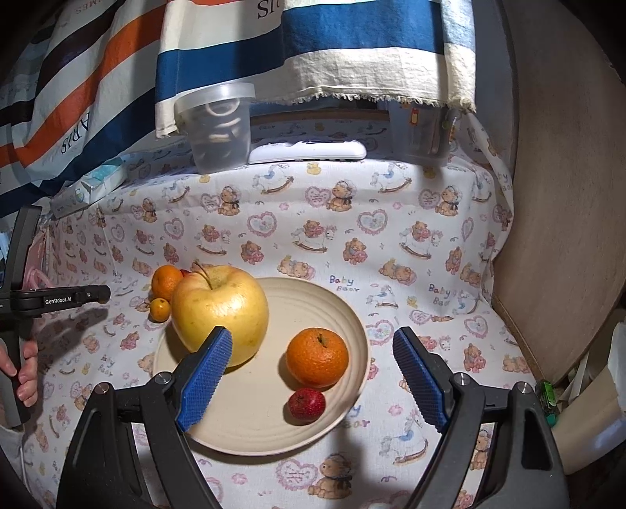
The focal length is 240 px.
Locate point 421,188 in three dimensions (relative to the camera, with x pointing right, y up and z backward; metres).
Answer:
(0.124, 0.086, -0.246)

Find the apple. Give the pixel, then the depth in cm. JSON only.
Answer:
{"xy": [219, 309], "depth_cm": 16.5}

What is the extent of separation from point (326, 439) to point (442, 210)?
26.4 centimetres

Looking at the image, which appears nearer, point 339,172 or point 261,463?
point 261,463

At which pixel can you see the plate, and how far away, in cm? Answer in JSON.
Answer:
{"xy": [344, 313], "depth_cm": 23.2}

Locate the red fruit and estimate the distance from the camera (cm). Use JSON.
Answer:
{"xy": [306, 404], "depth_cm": 14.5}

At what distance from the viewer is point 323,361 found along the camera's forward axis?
6.41 inches

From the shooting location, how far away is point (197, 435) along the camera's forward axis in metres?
0.122

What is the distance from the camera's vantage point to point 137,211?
27.7cm

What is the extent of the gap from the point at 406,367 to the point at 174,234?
1.059 feet

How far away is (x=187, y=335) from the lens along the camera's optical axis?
15.9 centimetres

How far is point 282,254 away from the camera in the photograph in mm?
305

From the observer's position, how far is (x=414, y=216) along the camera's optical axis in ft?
0.873

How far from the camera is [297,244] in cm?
29.7

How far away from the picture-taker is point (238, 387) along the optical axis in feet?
0.586

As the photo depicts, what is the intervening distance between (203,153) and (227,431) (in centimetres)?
29.3

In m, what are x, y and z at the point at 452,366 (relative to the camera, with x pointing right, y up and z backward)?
(0.136, -0.100, -0.190)

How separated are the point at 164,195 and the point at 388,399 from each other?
0.339 meters

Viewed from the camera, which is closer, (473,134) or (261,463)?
(261,463)

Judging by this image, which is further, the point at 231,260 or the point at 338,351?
the point at 231,260
